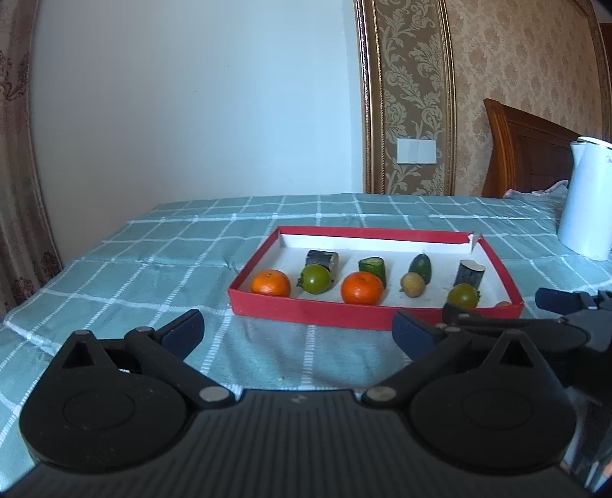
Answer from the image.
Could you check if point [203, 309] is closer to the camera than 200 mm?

nope

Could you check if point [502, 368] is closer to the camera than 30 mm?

nope

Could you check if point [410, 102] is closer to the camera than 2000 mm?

yep

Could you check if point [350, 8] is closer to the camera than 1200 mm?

yep

